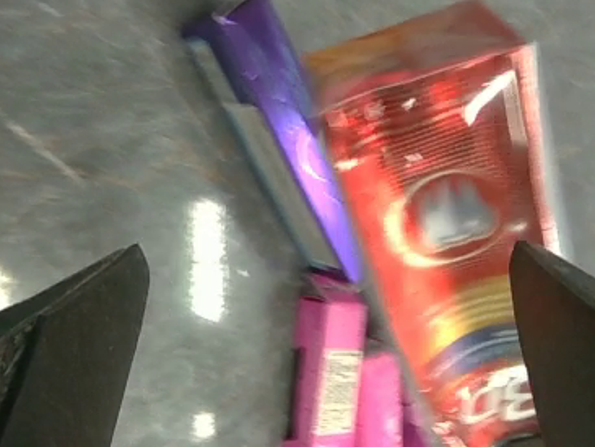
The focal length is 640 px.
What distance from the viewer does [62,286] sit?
120mm

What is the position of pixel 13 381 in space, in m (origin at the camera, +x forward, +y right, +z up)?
(0.092, -0.039, -0.022)

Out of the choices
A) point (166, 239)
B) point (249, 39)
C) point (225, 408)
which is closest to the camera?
point (249, 39)

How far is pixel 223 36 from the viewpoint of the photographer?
34.1 cm

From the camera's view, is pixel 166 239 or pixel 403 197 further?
pixel 166 239

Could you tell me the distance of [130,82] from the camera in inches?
13.81

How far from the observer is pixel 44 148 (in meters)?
0.32

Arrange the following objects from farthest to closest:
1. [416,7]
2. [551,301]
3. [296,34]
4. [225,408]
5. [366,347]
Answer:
[416,7], [366,347], [296,34], [225,408], [551,301]

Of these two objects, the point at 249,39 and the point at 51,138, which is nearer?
the point at 51,138

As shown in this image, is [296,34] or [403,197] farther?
[296,34]

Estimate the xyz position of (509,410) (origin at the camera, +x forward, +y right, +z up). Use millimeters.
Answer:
(235, 78, -69)

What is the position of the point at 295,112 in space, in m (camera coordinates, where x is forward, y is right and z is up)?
(0.367, -0.001, 0.064)

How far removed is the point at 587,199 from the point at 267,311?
0.52m

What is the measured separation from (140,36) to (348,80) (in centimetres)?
22.6

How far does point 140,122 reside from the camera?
1.168 ft

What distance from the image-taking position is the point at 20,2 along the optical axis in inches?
12.17

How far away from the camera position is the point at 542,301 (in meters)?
0.13

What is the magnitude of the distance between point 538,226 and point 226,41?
0.711ft

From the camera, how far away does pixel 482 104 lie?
15.7 centimetres

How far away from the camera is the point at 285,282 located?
0.43m

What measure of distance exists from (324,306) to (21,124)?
21.2 centimetres

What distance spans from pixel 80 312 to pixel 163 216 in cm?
25.7

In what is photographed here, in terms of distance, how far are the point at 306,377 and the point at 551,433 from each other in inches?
12.20
